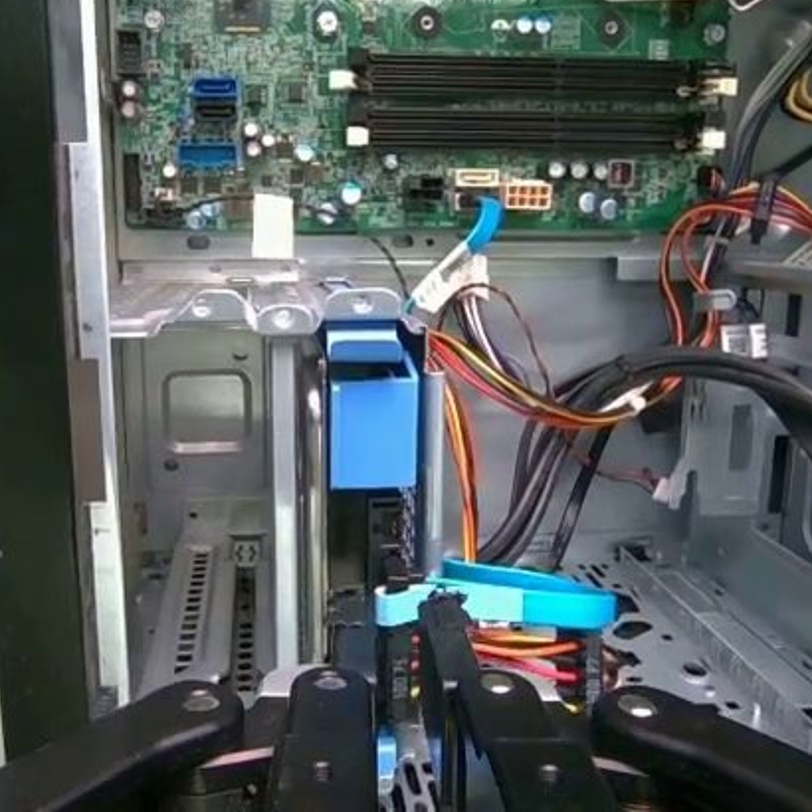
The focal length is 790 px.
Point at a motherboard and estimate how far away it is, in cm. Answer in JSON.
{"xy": [383, 44], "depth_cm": 31.5}
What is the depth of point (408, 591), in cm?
19.1
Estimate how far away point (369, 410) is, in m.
0.189
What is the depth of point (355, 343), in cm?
18.0
